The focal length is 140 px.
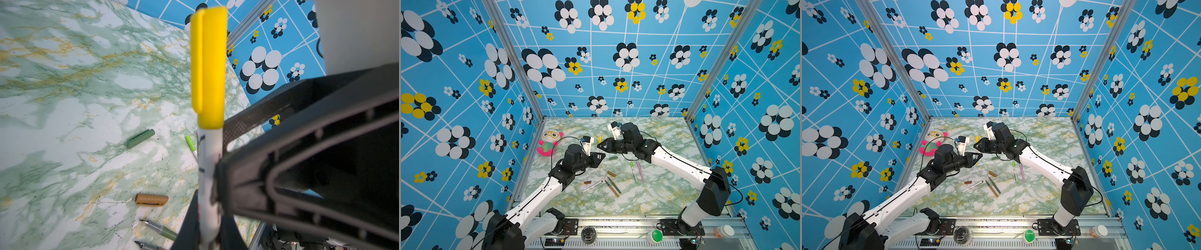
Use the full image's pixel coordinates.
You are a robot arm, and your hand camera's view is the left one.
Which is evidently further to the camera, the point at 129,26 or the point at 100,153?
the point at 129,26

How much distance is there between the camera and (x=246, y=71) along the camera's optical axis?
0.787 meters

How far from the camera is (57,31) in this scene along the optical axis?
26.4 cm

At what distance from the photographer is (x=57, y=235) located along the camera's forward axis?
0.569 feet

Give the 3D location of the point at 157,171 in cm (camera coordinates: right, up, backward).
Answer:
(-10.2, -10.5, -28.2)

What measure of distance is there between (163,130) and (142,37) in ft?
0.882

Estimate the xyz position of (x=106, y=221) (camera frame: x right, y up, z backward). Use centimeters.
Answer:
(-15.0, -14.5, -20.5)

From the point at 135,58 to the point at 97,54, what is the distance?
0.083 m

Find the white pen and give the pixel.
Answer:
(209, 173)

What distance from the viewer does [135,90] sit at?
1.055 feet

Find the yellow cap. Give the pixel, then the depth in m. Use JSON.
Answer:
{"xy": [208, 65], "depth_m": 0.049}

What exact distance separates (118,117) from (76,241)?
0.175 metres

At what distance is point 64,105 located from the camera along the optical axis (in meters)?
0.227

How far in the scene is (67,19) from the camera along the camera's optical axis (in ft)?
0.931

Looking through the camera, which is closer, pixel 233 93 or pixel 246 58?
pixel 233 93

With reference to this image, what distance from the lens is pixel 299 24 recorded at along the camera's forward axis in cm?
61.9

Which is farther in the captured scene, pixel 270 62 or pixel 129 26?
pixel 270 62

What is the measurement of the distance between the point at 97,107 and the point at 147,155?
0.123 meters

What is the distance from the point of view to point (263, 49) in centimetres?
72.1
